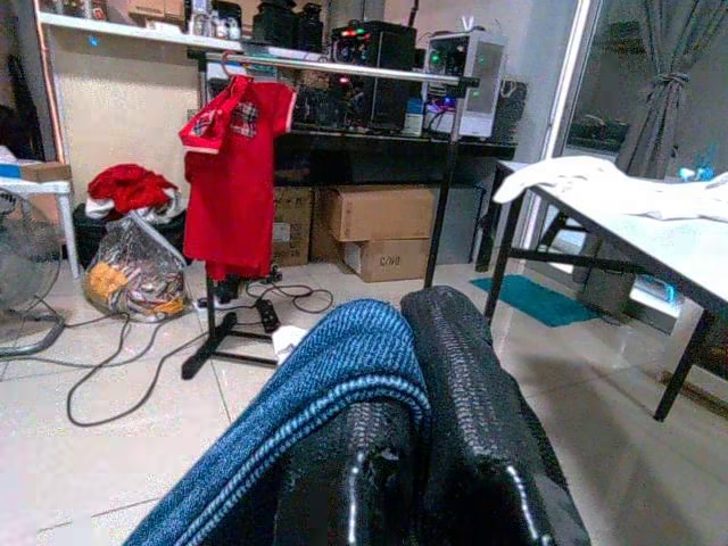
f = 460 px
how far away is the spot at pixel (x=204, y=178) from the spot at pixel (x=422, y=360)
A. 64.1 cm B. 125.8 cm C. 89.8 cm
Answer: B
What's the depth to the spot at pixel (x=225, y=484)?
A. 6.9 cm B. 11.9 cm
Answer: A
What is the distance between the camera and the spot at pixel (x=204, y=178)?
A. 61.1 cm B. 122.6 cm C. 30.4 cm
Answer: B
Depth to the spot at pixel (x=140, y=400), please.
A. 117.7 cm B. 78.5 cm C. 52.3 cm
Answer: A
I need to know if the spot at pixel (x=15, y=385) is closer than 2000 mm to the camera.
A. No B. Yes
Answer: B
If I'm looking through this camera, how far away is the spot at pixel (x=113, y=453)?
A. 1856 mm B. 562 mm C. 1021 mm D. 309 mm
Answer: C
